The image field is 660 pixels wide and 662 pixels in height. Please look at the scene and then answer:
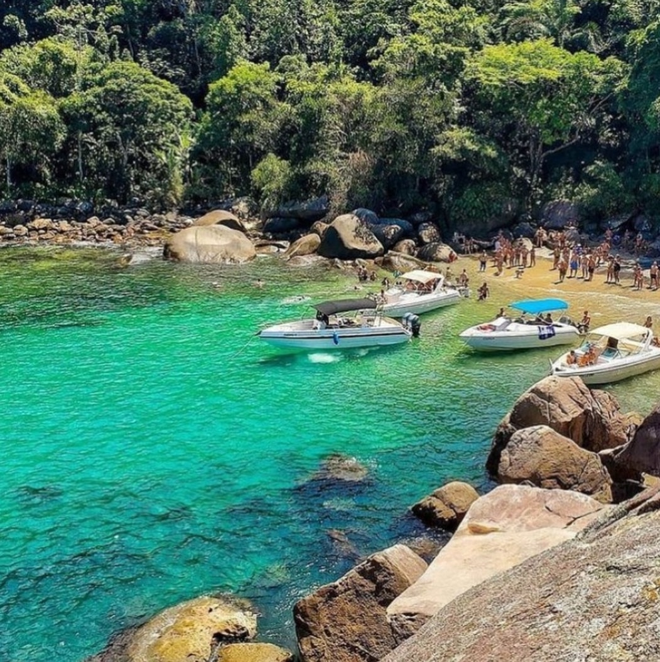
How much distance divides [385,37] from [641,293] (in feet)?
146

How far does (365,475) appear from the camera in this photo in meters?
22.3

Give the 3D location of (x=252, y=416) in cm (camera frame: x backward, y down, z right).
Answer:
(-2703, 312, -282)

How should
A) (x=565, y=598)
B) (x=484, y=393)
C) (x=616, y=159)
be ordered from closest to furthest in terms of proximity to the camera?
(x=565, y=598), (x=484, y=393), (x=616, y=159)

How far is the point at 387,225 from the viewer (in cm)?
5306

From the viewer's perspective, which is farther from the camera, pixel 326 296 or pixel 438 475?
pixel 326 296

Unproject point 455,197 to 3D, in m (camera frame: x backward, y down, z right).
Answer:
(-55.47, -10.01, 9.40)

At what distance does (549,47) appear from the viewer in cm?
5534

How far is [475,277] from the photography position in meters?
45.8

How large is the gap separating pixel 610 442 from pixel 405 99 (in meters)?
38.6

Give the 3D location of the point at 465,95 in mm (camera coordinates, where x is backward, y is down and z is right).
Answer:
(-58906, -18773, 10785)

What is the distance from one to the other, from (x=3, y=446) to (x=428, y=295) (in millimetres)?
22419

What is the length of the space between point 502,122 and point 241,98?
904 inches

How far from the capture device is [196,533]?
19.4 m

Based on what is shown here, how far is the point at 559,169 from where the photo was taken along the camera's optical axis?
56.7m

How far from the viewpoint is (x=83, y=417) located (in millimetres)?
26906

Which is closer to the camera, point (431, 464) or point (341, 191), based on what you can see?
point (431, 464)

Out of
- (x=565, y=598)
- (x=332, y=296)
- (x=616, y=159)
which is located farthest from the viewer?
(x=616, y=159)

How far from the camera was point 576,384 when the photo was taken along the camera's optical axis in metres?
24.0

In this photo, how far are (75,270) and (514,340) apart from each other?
30.9 meters

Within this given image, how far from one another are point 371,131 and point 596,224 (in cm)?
1817

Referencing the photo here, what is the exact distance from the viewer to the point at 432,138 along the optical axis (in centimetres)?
5506

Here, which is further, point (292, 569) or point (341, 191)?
point (341, 191)
